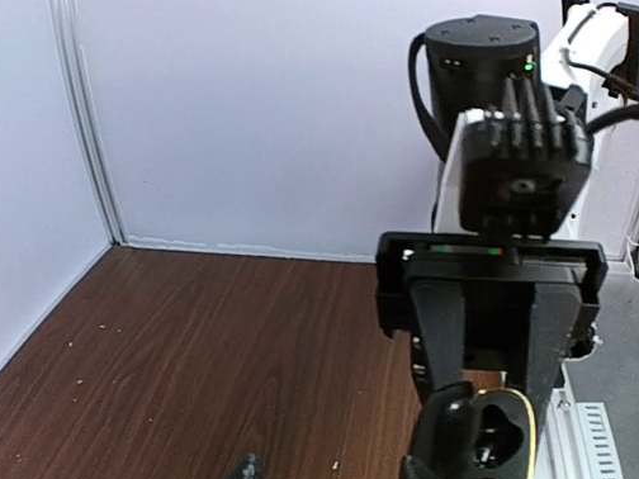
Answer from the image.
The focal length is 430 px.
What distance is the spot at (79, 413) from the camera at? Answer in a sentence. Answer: It's about 45.0 cm away.
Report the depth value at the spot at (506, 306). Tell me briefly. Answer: About 16.0 cm from the camera.
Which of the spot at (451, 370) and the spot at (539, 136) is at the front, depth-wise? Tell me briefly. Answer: the spot at (539, 136)
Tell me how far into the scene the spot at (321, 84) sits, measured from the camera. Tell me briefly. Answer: Looks like 62.4 cm.
